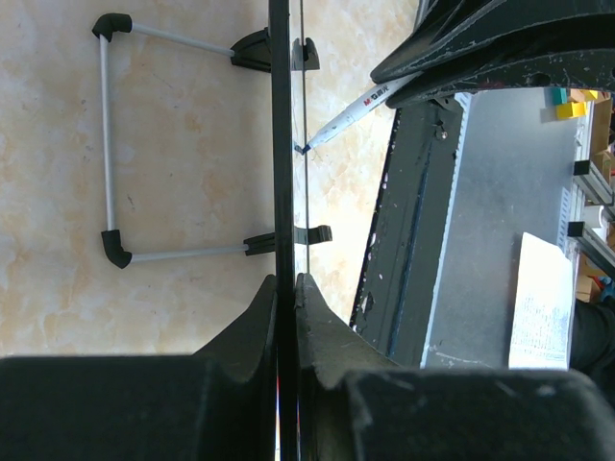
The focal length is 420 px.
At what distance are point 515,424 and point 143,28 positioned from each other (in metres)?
0.306

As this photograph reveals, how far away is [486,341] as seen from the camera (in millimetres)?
563

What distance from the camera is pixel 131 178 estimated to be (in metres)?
0.263

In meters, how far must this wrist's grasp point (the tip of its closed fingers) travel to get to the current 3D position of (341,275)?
0.247

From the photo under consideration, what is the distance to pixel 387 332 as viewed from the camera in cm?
43.3

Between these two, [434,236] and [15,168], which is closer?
[15,168]

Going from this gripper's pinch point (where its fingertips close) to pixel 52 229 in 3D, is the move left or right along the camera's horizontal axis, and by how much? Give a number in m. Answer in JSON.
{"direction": "left", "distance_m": 0.142}

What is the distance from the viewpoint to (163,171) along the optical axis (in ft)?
0.911

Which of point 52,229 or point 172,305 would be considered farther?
point 172,305

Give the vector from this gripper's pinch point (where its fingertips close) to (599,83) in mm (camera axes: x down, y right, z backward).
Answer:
(-78, 123, -20)

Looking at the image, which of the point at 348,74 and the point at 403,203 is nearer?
the point at 348,74

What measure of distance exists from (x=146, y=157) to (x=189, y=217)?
0.163ft

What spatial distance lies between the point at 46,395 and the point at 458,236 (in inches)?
21.09

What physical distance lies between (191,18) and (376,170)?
0.225m

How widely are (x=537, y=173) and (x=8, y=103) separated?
0.724m

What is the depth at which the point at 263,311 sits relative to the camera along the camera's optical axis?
0.105 m

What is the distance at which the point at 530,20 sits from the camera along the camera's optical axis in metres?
0.167

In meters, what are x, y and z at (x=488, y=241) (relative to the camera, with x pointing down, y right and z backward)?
(0.015, 0.246, -0.575)

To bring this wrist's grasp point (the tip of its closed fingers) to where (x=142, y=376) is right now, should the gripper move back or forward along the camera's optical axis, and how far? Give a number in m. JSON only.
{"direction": "back", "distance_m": 0.117}

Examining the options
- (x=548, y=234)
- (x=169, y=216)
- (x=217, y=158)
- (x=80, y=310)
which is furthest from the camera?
(x=548, y=234)

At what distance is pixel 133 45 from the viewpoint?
26.6 centimetres

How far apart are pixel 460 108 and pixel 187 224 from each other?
0.404 meters

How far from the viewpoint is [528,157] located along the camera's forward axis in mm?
675

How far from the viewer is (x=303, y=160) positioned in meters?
0.362

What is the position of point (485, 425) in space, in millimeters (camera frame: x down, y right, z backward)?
(14, 13, -31)

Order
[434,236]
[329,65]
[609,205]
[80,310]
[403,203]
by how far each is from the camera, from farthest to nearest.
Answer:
[609,205] > [434,236] > [403,203] > [329,65] > [80,310]

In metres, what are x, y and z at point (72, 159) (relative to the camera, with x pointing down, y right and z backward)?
(-0.042, -0.141, -0.241)
